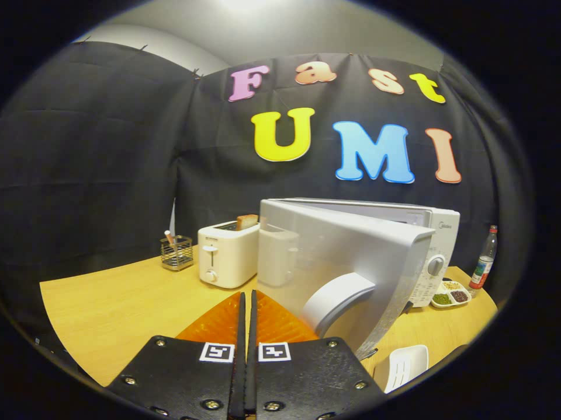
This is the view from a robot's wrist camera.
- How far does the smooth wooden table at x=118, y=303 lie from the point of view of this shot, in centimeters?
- roughly 25.3 centimeters
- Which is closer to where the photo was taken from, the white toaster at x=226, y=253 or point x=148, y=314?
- point x=148, y=314
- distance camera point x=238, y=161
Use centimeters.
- roughly 91.8 centimeters
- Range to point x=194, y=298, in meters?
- roughly 0.354 meters
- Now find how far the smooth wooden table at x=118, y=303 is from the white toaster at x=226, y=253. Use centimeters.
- roughly 29.9 centimeters
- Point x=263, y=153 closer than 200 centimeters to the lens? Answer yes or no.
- yes
